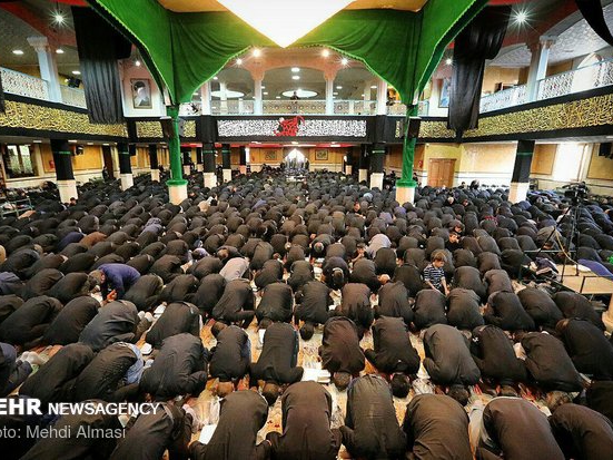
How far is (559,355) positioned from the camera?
10.4 ft

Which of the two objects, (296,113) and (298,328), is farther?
(296,113)

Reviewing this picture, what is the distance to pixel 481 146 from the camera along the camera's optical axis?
1682 centimetres

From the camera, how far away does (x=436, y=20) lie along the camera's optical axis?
540 centimetres

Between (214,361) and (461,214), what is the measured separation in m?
8.65

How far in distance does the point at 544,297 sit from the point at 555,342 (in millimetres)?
1198

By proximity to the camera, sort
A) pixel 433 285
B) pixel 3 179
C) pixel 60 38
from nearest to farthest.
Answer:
pixel 433 285, pixel 60 38, pixel 3 179

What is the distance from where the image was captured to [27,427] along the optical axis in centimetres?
232

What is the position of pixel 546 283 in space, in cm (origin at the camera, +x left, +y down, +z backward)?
(-444, 99, -606)

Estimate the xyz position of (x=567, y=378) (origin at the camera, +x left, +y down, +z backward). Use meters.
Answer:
(-2.44, 1.38, -3.06)

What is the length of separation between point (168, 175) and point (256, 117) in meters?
11.3

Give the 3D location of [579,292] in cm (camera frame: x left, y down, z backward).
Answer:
(-418, 96, -505)

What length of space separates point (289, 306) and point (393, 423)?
86.3 inches

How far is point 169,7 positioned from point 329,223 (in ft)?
18.0

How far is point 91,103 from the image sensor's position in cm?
717

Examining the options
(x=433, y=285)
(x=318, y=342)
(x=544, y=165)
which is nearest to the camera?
(x=318, y=342)

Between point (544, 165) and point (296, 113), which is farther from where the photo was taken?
point (544, 165)

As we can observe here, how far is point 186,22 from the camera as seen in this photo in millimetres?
6265

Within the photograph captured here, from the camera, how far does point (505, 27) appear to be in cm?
714

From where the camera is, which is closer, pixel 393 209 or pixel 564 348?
pixel 564 348

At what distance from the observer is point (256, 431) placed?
228 cm

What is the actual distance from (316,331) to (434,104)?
1484cm

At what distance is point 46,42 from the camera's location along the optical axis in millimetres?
10338
